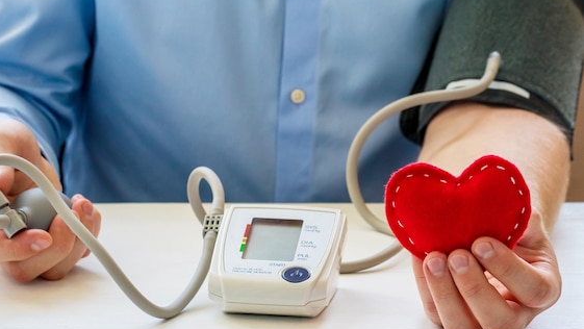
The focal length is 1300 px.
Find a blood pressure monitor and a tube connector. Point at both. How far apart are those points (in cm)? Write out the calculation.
Blood pressure monitor: pixel (277, 259), depth: about 99.5 cm
Tube connector: pixel (5, 209), depth: about 102.9 cm
Gap across the image: about 21.7 cm
Depth gap = 102.9 - 99.5 = 3.4 cm
Total distance = sqrt(gap across the image^2 + depth gap^2) = sqrt(21.7^2 + 3.4^2) = 22.0 cm
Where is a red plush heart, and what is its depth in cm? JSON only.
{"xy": [457, 205], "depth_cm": 90.6}
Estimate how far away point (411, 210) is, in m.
0.92
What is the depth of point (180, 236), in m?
1.18
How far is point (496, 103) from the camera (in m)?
1.31
